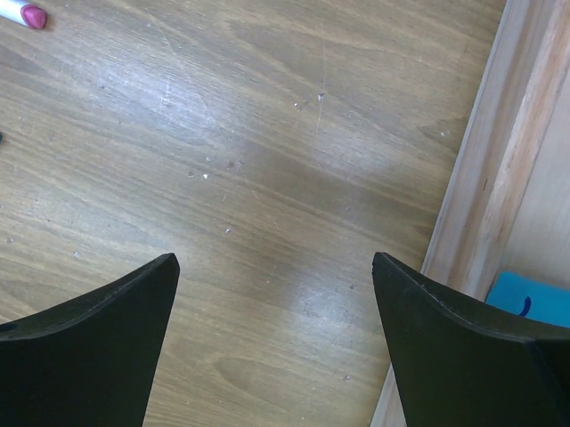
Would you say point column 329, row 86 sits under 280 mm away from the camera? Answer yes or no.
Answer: Yes.
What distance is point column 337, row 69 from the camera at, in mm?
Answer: 214 mm.
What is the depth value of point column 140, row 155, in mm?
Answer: 223 mm.
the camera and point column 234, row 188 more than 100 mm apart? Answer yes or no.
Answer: Yes.
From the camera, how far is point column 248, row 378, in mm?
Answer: 246 mm.
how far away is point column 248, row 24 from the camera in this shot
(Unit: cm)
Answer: 21.0 cm.
